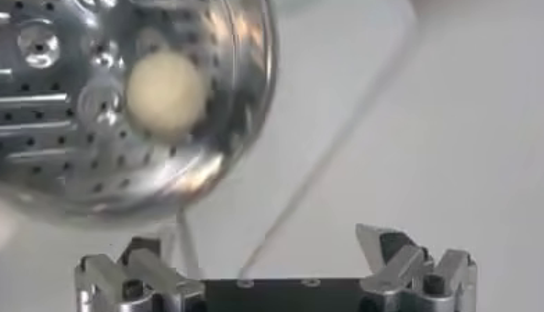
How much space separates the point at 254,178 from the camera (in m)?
0.675

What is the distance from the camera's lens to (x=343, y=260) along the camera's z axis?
23.11 inches

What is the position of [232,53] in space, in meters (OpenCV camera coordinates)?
(-0.040, -0.104, 0.458)

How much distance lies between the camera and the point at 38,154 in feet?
1.233

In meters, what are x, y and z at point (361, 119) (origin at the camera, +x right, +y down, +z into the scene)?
(0.150, -0.062, 0.782)

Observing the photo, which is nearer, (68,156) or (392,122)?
(68,156)

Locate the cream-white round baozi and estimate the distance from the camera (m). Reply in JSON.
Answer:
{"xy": [165, 90], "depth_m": 0.396}

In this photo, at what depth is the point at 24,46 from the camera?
36.6 centimetres

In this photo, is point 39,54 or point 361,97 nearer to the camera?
point 39,54

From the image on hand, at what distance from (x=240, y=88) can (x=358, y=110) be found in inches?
15.40

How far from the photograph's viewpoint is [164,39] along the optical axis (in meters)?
0.433

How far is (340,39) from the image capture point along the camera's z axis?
0.766 metres

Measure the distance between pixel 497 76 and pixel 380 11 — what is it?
0.810ft

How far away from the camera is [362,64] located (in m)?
0.798

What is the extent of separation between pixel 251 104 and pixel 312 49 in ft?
1.114

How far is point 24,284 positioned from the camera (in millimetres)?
505

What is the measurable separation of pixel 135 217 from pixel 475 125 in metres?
0.472

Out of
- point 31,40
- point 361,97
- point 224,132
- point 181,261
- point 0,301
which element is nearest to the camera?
point 31,40
